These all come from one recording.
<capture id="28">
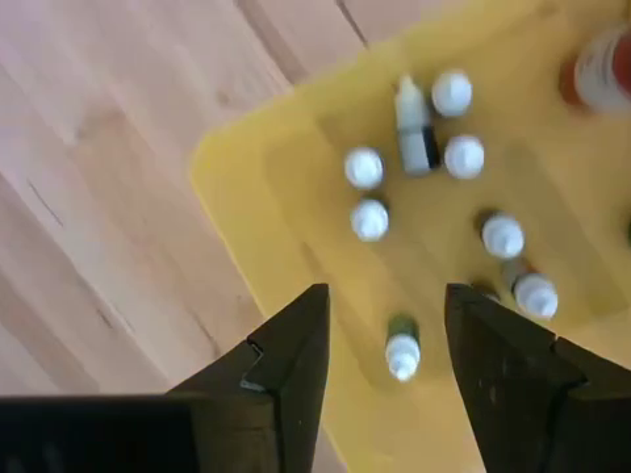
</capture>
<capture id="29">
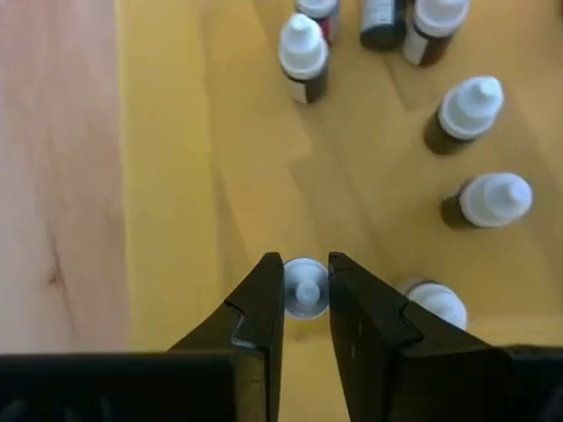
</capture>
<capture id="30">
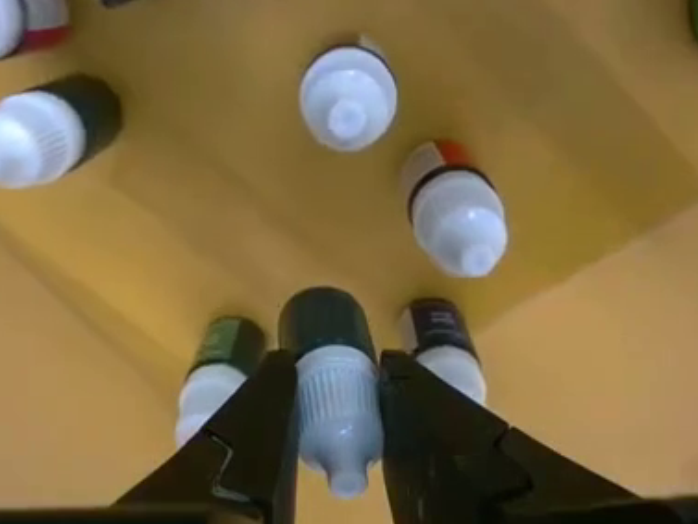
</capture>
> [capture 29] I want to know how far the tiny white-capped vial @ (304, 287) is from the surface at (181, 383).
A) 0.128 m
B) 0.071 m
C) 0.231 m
B) 0.071 m
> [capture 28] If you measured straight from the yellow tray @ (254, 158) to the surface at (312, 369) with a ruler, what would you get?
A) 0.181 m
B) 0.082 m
A) 0.181 m
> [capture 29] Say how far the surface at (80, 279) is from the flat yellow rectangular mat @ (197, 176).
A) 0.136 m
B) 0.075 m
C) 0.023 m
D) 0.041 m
B) 0.075 m
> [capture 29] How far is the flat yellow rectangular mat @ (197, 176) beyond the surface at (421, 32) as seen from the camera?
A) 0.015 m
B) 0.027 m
B) 0.027 m
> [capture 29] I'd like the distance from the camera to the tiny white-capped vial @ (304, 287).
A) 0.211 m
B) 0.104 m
B) 0.104 m
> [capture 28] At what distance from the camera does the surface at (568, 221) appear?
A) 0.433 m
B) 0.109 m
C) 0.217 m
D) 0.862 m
C) 0.217 m
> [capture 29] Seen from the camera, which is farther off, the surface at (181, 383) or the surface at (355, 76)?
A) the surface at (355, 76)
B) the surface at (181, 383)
A) the surface at (355, 76)
